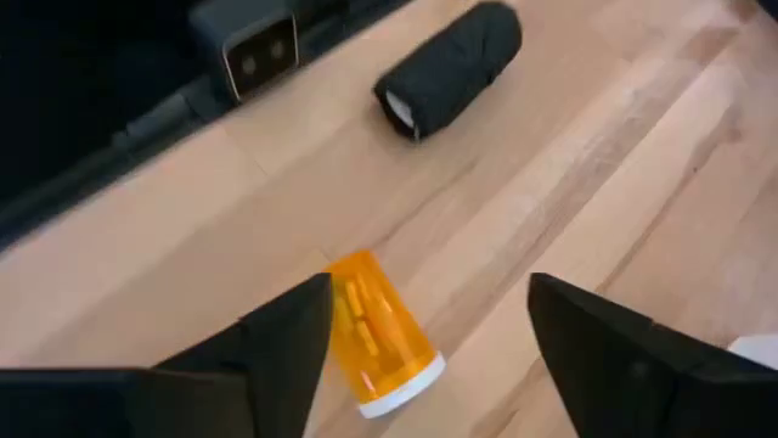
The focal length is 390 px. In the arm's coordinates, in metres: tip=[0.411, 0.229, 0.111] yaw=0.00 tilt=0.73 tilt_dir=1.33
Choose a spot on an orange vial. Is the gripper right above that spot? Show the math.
Orange vial: pixel (379, 326)
Going straight down, the gripper lands at: (380, 315)
Offset right in the image ≈ 0.000 m
Offset up in the image ≈ -0.005 m
Image right, in the arm's axes = (cos(yaw), sin(yaw)) = (cos(0.00), sin(0.00)) = (1.000, 0.000)
Image up, in the arm's axes = (-sin(yaw), cos(yaw)) = (0.000, 1.000)
Move = offset right · image right + offset up · image up = 0.000 · (1.000, 0.000) + (-0.005) · (0.000, 1.000) = (0.000, -0.005) m
New position = tip + move = (0.411, 0.229) + (0.000, -0.005) = (0.411, 0.224) m
Distance to move = √(0.000² + (-0.005)²) = 0.005 m
Lined up (within 0.02 m)? 0.005 < 0.02, so yes
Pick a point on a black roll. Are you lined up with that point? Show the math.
Black roll: pixel (450, 67)
Going straight down, the gripper lands at: (380, 315)
Offset right in the image ≈ 0.039 m
Offset up in the image ≈ 0.144 m
Image right, in the arm's axes = (cos(yaw), sin(yaw)) = (cos(0.00), sin(0.00)) = (1.000, 0.000)
Image up, in the arm's axes = (-sin(yaw), cos(yaw)) = (0.000, 1.000)
Move = offset right · image right + offset up · image up = 0.039 · (1.000, 0.000) + 0.144 · (0.000, 1.000) = (0.039, 0.144) m
New position = tip + move = (0.411, 0.229) + (0.039, 0.144) = (0.450, 0.373) m
Distance to move = √(0.039² + 0.144²) = 0.149 m
Lined up (within 0.02 m)? 0.149 ≥ 0.02, so no
